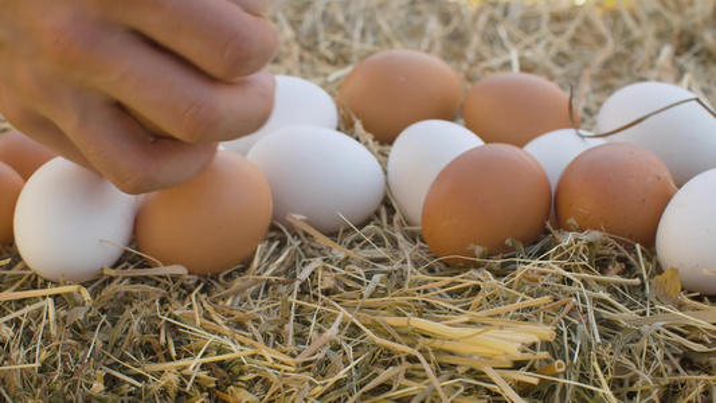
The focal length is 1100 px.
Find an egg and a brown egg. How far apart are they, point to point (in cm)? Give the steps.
Egg: pixel (320, 176), depth ≈ 42.5 cm
Brown egg: pixel (207, 218), depth ≈ 38.5 cm
Offset across the image ≈ 4.1 cm
Depth offset = 42.5 - 38.5 = 4.0 cm
Distance = √(offset across the image² + depth offset²) = √(4.1² + 4.0²) = 5.7 cm
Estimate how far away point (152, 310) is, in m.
0.37
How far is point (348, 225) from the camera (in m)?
0.43
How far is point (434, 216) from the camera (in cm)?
39.2
